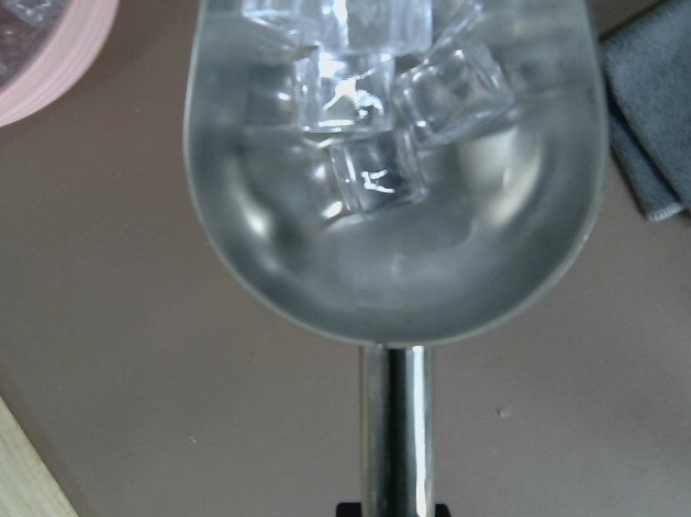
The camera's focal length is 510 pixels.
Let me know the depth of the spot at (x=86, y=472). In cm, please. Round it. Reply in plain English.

It's about 33 cm away.

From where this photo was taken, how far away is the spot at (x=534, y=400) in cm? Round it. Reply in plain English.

Roughly 32 cm from the viewpoint.

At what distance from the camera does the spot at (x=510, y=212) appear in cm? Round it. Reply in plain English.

Maybe 13 cm.

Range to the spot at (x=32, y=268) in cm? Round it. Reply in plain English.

32 cm or so.

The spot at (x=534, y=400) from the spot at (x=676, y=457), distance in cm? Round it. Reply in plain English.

Estimated: 10 cm.

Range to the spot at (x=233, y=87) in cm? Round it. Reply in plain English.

Roughly 13 cm from the viewpoint.

